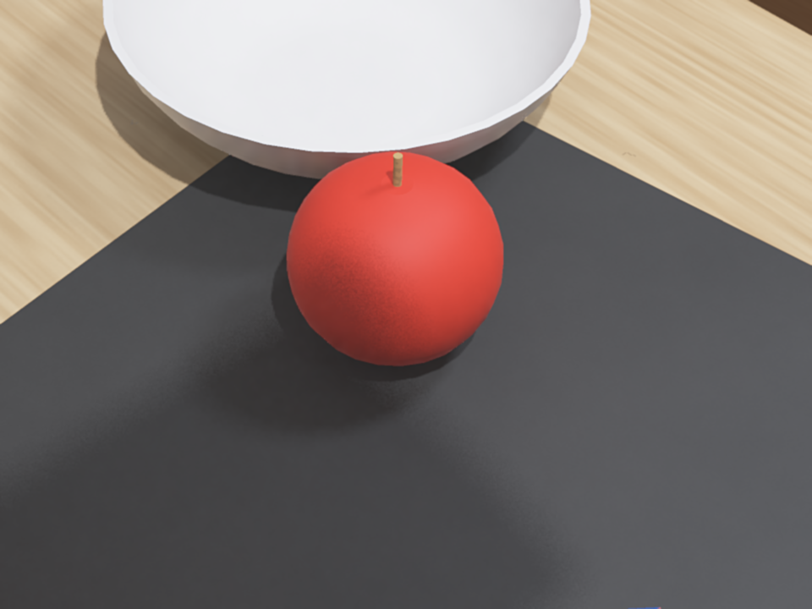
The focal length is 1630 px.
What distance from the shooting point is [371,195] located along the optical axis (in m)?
0.444

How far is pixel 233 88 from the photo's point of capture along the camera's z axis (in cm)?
55.8

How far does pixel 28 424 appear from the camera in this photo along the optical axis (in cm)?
45.8

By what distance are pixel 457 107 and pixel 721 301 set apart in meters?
0.117

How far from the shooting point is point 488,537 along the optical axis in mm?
435

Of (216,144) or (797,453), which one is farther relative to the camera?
(216,144)

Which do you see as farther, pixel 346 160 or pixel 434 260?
pixel 346 160

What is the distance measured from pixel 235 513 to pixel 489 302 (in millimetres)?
92

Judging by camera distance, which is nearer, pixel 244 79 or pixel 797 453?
pixel 797 453

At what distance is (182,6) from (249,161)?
0.091 m

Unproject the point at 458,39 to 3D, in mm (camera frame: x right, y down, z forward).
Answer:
(18, -94, 577)

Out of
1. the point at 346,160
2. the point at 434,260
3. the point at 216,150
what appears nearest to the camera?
the point at 434,260

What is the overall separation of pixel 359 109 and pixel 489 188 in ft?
0.181

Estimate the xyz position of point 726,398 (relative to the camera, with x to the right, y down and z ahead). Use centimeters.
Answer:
(9.2, 2.7, 47.1)

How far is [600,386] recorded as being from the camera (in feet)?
1.553

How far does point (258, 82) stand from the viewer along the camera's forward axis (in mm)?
561

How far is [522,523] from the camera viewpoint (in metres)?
0.438

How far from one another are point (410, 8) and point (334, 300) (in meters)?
0.180

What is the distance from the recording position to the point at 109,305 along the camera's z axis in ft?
1.611

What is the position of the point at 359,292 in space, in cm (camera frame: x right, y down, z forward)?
(-1.2, -0.3, 44.0)

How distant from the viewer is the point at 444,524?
0.437 metres

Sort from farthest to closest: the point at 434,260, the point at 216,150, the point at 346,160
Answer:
the point at 216,150 → the point at 346,160 → the point at 434,260

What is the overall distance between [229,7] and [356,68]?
0.052 meters
